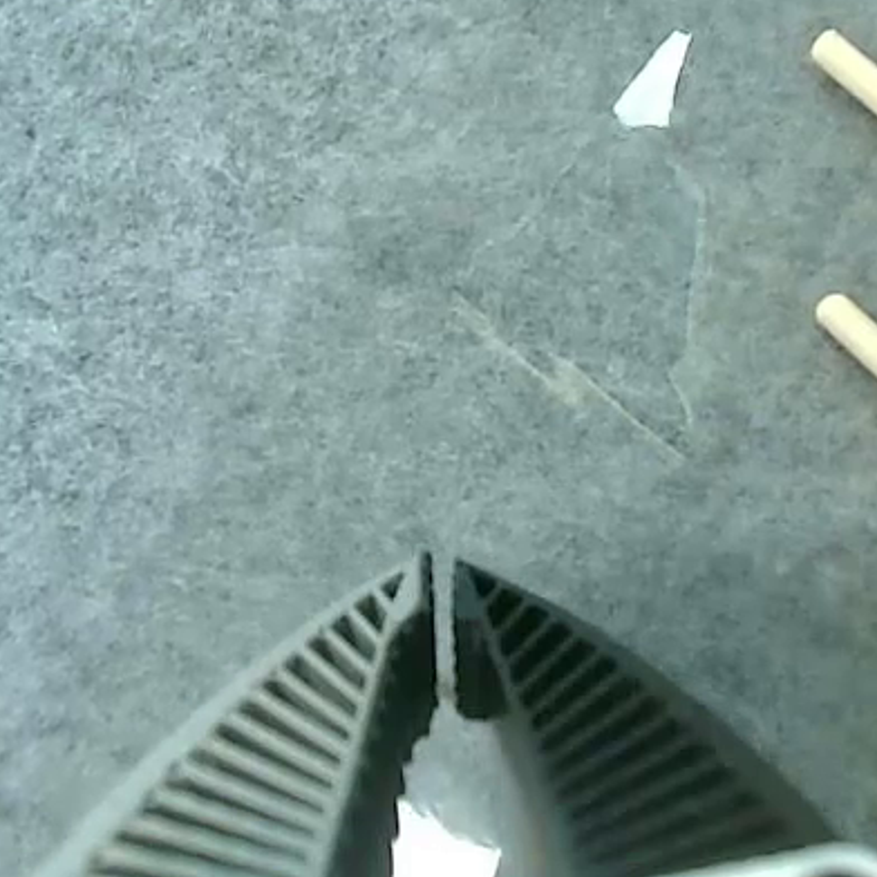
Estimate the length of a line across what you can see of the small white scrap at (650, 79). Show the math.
Real size ≈ 1.3 cm
Edges: (639, 125), (660, 43)
Apparent size = sqrt((660 - 639)^2 + (125 - 43)^2) = 85 px
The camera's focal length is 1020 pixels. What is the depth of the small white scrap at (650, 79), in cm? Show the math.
Distance from the camera = focal length * real size / apparent size = 1020 * 1.3 / 85 = 15.6 cm
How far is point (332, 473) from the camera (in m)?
0.148
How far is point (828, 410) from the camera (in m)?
0.142
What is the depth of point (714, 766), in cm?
9.1
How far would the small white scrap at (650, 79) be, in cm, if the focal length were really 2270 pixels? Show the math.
Distance from the camera = focal length * real size / apparent size = 2270 * 1.3 / 85 = 34.7 cm
